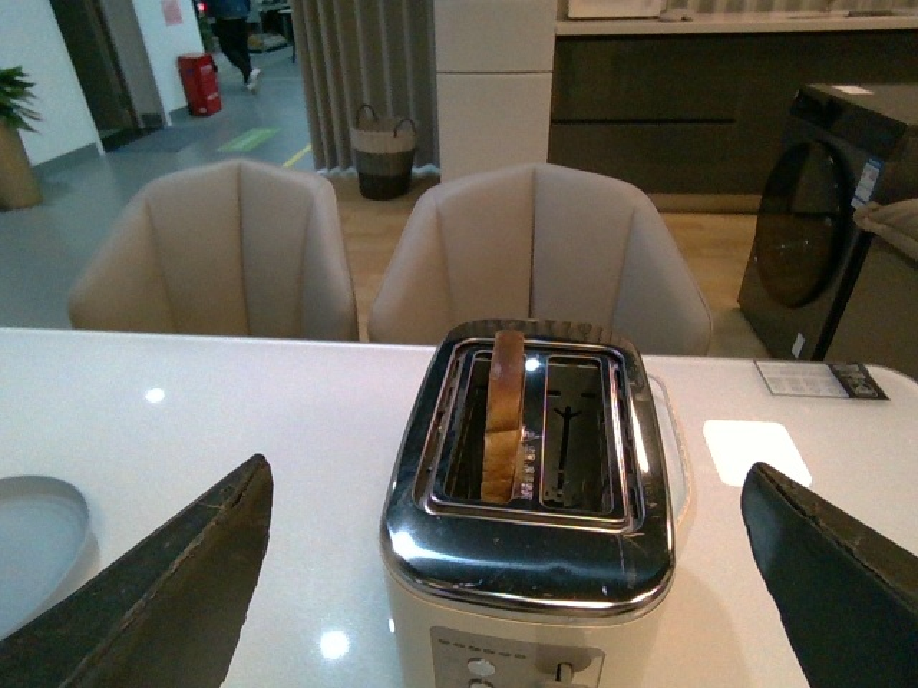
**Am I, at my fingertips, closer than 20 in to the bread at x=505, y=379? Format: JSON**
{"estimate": true}

